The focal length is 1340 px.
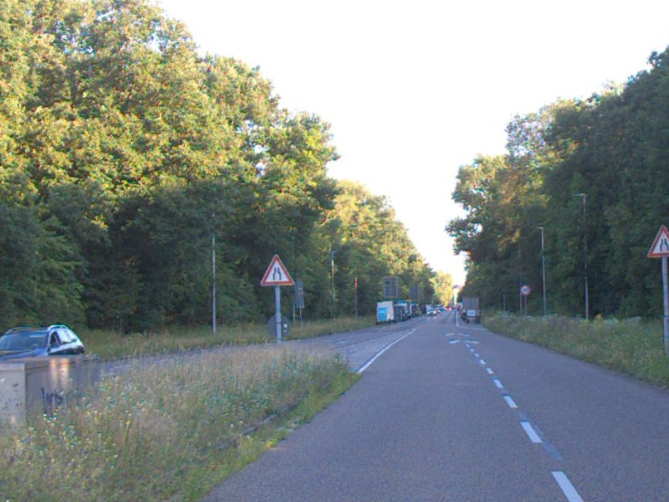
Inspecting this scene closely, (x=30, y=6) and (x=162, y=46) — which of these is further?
(x=162, y=46)

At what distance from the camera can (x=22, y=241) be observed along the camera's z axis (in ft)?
199

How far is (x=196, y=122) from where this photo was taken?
77098 mm

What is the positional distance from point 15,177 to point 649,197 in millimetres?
28734

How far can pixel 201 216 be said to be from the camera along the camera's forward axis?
74.5m

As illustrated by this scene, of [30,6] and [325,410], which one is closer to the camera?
[325,410]

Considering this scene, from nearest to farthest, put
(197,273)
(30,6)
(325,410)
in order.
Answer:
(325,410)
(30,6)
(197,273)

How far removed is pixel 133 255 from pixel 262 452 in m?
64.6

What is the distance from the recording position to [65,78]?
76278 mm

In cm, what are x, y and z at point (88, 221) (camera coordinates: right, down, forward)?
(-1212, -134, 6703)

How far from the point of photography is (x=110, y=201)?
74091 millimetres

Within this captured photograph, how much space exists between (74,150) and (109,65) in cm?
692

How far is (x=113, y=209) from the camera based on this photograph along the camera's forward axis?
67839 millimetres

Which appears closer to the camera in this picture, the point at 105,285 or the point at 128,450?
the point at 128,450

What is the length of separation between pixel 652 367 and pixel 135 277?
5135cm

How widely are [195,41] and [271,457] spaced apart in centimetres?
6467

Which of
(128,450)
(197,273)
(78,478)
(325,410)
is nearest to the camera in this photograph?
(78,478)

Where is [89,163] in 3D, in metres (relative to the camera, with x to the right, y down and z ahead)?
(-13.22, -4.45, 73.55)

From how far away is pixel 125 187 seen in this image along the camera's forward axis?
250 feet

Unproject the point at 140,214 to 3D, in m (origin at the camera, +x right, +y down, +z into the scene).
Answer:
(-10.42, -1.85, 73.20)

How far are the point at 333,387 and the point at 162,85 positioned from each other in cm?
5460

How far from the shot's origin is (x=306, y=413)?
754 inches

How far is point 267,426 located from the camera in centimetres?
1702
